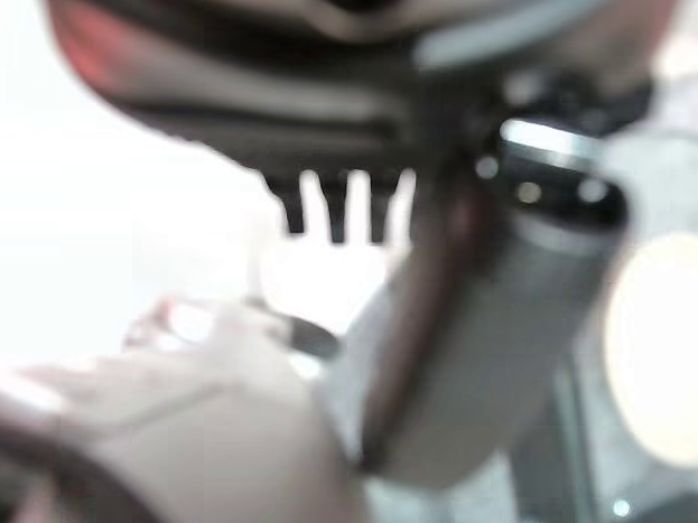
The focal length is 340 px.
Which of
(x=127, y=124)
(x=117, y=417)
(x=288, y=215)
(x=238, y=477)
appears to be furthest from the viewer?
(x=127, y=124)

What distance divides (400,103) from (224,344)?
0.081 m

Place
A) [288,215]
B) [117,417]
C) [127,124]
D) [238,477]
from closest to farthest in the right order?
1. [117,417]
2. [238,477]
3. [288,215]
4. [127,124]

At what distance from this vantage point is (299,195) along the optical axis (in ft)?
0.447

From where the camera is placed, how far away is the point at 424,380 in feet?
0.197

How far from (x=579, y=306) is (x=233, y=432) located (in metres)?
0.066

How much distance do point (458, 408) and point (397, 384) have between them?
1.2 centimetres

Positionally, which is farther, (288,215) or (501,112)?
(288,215)

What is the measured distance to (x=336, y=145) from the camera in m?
0.055

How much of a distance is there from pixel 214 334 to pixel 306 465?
48mm

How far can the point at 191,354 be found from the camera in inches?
3.47

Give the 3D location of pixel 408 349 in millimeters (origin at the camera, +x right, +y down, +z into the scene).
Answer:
(11, 16, 59)

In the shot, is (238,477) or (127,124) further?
(127,124)

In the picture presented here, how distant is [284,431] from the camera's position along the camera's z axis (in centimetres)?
7.7

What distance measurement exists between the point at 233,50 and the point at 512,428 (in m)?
0.079

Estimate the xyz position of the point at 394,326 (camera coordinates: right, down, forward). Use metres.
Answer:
(0.009, 0.012, 0.063)

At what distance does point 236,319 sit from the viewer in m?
0.117

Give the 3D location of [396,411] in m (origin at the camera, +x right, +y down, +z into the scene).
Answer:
(0.010, 0.031, 0.069)

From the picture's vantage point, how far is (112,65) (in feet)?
0.150

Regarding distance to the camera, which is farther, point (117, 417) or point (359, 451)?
point (359, 451)

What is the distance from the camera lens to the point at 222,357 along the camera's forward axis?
8.9 cm

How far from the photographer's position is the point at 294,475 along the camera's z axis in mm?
72

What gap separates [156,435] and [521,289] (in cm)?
5.5
